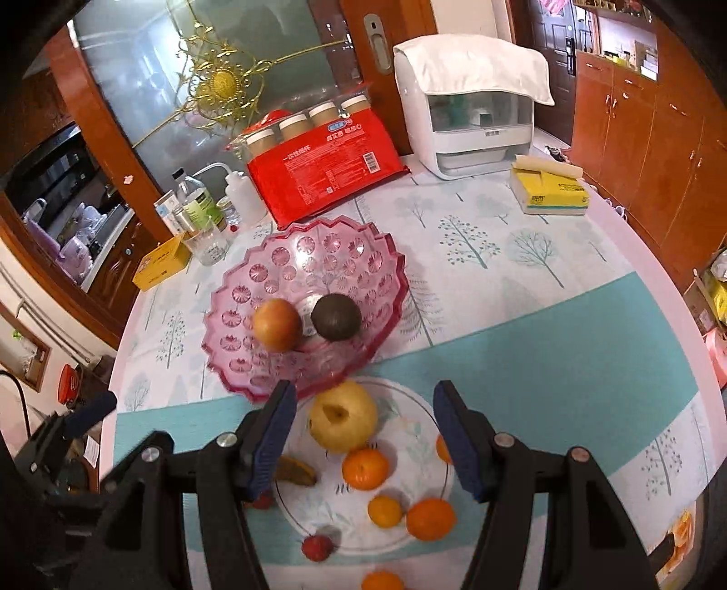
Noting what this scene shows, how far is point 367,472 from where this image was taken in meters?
0.225

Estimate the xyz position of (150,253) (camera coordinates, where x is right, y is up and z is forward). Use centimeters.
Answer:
(-59.5, 16.2, 58.9)

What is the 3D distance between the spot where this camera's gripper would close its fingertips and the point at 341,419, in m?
0.131

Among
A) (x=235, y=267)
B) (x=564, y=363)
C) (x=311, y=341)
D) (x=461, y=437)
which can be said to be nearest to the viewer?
(x=461, y=437)

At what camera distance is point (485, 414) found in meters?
0.258

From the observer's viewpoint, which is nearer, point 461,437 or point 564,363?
point 461,437

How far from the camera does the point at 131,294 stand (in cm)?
117.3

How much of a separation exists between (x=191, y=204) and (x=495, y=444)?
2.260 ft

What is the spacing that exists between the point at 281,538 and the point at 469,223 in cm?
51.7

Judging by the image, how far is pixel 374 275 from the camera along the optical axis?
0.353 m

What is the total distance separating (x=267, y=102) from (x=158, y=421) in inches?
26.99

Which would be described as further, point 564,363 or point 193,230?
point 193,230

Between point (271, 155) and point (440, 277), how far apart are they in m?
0.364

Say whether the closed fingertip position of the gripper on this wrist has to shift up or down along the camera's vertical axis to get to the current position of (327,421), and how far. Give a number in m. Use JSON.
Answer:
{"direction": "down", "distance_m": 0.065}

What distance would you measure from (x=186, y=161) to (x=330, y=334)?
0.634m

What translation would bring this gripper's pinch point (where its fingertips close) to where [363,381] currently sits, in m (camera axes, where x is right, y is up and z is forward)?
(-0.002, -0.044, 0.184)

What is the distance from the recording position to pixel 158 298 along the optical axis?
530 mm

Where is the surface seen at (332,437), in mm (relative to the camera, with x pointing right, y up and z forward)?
(-29, -115, 235)

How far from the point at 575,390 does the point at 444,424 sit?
26.0 centimetres

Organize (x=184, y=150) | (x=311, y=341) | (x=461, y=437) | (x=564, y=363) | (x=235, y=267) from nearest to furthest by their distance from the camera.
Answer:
(x=461, y=437) → (x=564, y=363) → (x=311, y=341) → (x=235, y=267) → (x=184, y=150)

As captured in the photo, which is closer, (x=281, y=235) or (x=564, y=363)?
(x=564, y=363)

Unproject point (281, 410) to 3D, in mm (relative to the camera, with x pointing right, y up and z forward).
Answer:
(-31, -36, 95)

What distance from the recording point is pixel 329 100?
1.386 ft

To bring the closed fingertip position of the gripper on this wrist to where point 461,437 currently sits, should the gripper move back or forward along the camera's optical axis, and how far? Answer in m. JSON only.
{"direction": "back", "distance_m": 0.051}

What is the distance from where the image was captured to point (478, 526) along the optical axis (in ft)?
0.635

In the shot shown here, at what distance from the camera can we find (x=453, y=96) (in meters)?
0.352

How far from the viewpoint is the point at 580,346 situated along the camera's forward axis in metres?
0.263
